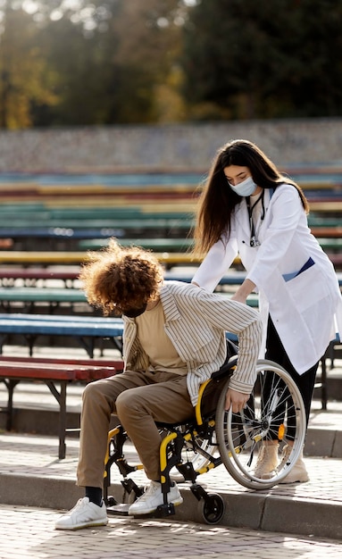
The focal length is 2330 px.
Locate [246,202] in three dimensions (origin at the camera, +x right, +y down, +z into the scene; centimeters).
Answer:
(38, -38, 1162)

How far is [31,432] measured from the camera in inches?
602

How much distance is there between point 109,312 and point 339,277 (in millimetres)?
7641

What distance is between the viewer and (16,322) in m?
16.3

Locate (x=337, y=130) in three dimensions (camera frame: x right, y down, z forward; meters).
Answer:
(3.52, -3.15, 49.35)

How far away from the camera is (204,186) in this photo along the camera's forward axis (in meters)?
11.7

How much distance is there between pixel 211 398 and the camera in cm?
1073

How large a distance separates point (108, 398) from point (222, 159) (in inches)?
60.5

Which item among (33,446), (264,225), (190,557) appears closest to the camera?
(190,557)

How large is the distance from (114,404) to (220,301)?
2.19 feet

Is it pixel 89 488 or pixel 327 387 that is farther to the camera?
pixel 327 387

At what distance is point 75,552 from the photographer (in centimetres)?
956

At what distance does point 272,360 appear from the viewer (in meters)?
11.6

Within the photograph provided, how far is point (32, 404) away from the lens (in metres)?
15.9

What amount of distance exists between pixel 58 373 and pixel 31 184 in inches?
1265

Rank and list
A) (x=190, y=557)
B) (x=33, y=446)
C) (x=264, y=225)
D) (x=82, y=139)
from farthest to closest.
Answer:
(x=82, y=139) > (x=33, y=446) > (x=264, y=225) > (x=190, y=557)

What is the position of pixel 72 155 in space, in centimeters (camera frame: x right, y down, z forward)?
(-233, -293, 5519)

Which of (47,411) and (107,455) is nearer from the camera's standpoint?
(107,455)

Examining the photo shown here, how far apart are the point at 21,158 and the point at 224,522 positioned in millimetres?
46046

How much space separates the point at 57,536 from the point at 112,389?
0.74m

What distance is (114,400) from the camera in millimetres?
10499

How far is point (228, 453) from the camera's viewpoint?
10.4 meters
